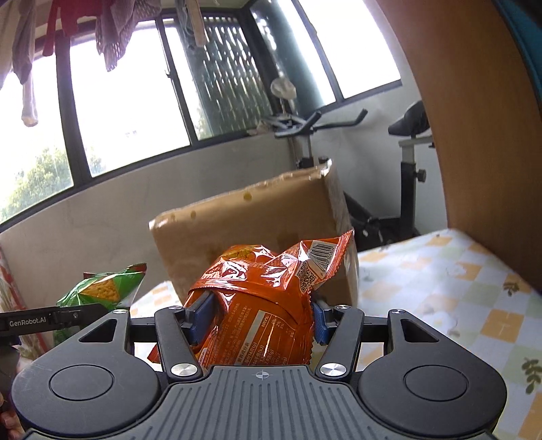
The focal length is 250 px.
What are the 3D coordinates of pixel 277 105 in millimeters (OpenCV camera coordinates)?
(142, -1020, 1801)

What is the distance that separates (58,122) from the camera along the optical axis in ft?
3.529

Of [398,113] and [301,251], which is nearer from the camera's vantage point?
[301,251]

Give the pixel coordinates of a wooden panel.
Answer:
[474,118]

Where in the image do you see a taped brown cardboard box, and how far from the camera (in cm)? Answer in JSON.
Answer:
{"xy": [254, 217], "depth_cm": 31.6}

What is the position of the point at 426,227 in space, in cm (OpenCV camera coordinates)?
(84.1, -4.1, 108.7)

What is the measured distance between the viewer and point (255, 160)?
1.586 m

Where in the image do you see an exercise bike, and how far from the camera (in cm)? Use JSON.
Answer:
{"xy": [409, 189], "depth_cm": 89.3}

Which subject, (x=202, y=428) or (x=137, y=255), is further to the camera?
(x=137, y=255)

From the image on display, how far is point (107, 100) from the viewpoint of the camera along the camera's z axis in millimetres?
1232

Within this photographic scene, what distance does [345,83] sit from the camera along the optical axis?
134.1 cm

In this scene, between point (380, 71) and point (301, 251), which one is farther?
point (380, 71)

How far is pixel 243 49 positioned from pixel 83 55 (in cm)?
132.6

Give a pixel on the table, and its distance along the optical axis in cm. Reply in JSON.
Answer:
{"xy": [457, 288], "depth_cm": 30.2}

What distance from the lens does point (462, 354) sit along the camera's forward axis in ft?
0.168

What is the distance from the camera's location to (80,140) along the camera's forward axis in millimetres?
1161

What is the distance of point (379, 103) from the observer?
1082mm

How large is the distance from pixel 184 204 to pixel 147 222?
0.230m

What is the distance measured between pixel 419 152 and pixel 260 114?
1274mm

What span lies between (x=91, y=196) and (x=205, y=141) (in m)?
0.793

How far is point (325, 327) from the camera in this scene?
0.091m

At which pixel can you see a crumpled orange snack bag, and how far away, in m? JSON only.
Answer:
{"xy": [261, 288], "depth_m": 0.123}

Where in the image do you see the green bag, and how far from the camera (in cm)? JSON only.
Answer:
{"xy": [102, 288], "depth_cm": 22.3}
